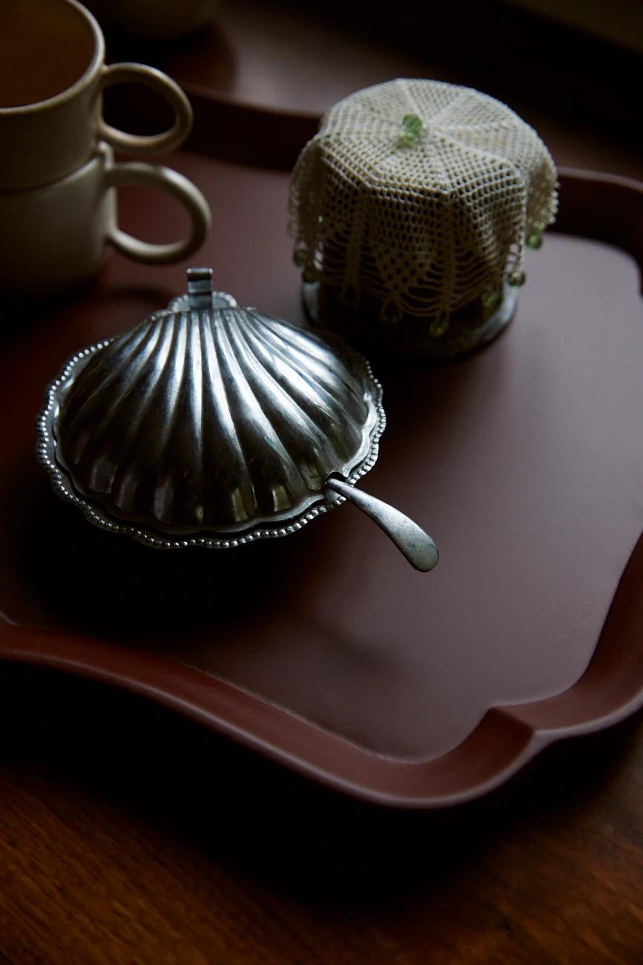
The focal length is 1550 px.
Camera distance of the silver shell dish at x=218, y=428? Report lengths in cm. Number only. 56.4
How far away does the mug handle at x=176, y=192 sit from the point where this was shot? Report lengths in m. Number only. 0.655
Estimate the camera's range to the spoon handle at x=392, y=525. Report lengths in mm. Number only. 564
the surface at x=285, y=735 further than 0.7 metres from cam no
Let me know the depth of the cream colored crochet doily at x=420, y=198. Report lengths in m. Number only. 0.594
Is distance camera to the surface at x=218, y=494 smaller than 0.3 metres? no
